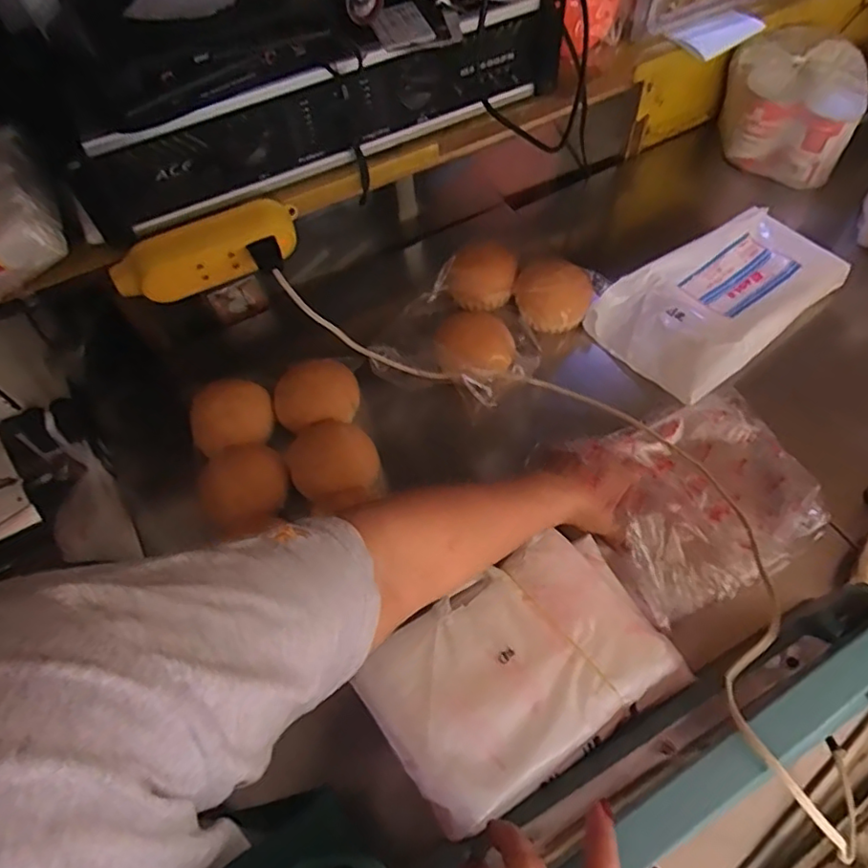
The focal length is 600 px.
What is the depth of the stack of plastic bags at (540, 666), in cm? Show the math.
Edges: (396, 757), (628, 591)
Actual size ≈ 21.9 cm
Size in the image = √((628 - 396)² + (757 - 591)²) = 285 px
Distance from the camera = focal length × actual size / size in the image = 600 × 21.9 / 285 = 46.1 cm
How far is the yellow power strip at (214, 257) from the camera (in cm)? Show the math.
Edges: (113, 284), (295, 218)
Actual size ≈ 18.4 cm
Size in the image = √((295 - 113)² + (284 - 218)²) = 194 px
Distance from the camera = focal length × actual size / size in the image = 600 × 18.4 / 194 = 56.9 cm
